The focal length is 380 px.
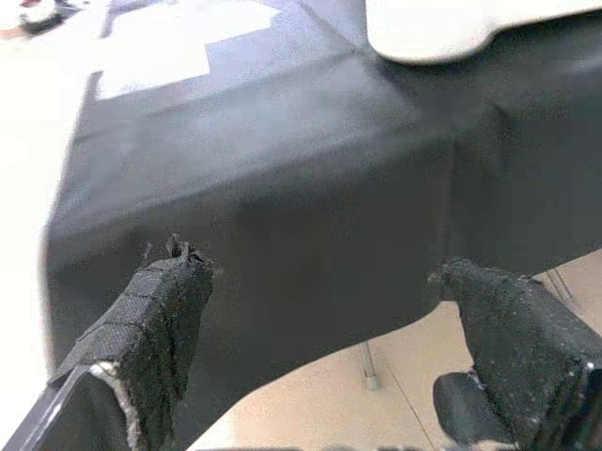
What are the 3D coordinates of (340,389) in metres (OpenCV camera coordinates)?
(0.072, 0.337, 0.786)

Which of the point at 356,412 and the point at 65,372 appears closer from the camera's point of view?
the point at 65,372

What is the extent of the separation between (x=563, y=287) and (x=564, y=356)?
961 mm

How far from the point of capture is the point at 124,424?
0.208 ft

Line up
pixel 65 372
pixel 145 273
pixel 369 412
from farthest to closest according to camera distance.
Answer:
pixel 369 412, pixel 145 273, pixel 65 372

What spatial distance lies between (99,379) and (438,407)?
78 millimetres

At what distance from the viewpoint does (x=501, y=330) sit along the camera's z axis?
8.1 centimetres

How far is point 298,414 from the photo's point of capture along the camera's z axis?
76.0cm

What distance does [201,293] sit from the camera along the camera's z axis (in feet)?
0.313

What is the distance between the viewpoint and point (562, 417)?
64 millimetres

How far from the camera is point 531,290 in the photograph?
78 mm

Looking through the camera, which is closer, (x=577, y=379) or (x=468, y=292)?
(x=577, y=379)

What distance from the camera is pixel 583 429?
0.064 meters

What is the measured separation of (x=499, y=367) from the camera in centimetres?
8.2

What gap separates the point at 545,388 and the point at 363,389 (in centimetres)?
77.9

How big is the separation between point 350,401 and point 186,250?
0.762 meters

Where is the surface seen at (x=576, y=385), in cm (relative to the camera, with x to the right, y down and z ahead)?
(4.3, 2.6, 6.1)

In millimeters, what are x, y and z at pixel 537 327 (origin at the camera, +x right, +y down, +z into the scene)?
(43, 19, 70)

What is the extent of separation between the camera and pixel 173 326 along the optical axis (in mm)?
76

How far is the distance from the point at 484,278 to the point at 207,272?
70 millimetres

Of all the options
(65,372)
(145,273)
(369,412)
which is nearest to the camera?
(65,372)
